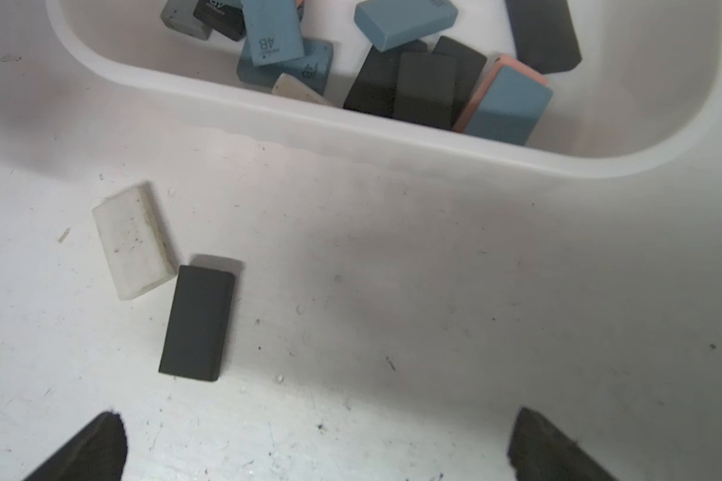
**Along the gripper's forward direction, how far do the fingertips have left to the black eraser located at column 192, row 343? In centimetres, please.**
Approx. 6.7 centimetres.

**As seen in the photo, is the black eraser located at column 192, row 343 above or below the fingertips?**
Above.

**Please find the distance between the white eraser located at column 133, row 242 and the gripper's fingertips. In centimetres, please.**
Approx. 12.9 centimetres.

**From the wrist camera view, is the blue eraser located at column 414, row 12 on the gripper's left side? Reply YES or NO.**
NO.

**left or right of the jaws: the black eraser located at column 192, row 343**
Left.

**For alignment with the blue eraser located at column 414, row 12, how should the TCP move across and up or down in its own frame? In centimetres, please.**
Right: 4.6 centimetres and up: 8.0 centimetres.

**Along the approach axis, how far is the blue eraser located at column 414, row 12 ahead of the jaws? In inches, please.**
Approx. 5.8 inches.

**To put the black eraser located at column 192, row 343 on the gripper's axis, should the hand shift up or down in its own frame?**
Down.

